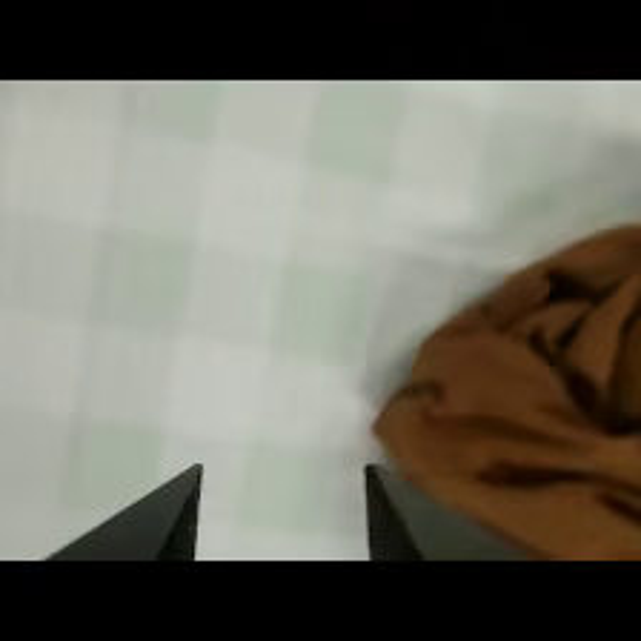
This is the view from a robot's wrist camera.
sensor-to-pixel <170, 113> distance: 280 millimetres.
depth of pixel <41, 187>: 275 millimetres.
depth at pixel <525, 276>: 309 millimetres.
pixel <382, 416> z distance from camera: 305 millimetres.
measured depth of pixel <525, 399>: 299 millimetres.
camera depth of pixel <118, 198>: 281 millimetres.
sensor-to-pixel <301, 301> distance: 303 millimetres.
